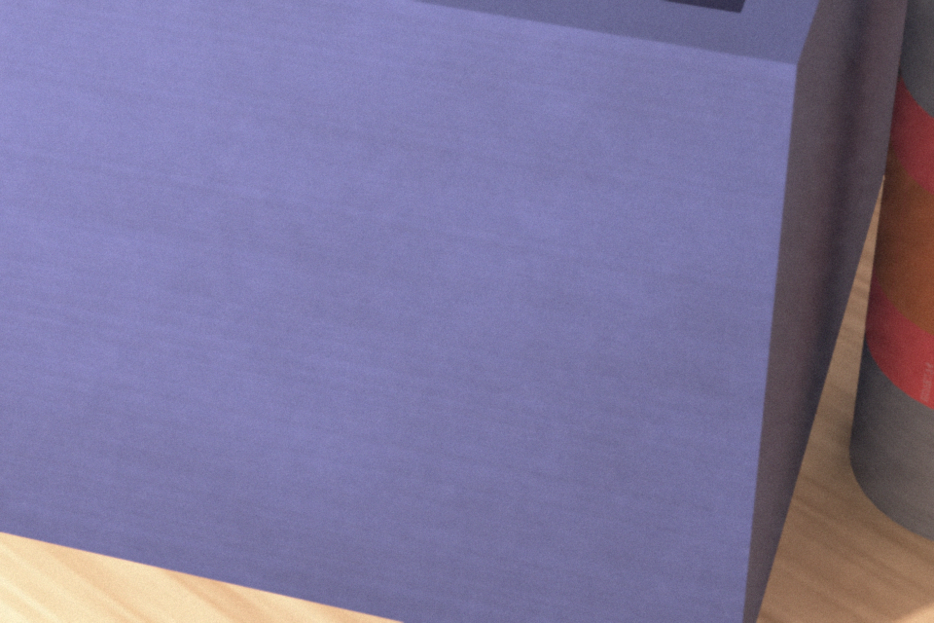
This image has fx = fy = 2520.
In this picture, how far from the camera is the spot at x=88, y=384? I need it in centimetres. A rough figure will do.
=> 55
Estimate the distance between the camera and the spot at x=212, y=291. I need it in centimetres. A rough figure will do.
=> 52
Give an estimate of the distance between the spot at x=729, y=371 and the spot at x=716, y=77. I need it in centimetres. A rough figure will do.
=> 7
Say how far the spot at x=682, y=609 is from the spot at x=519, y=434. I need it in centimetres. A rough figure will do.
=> 6
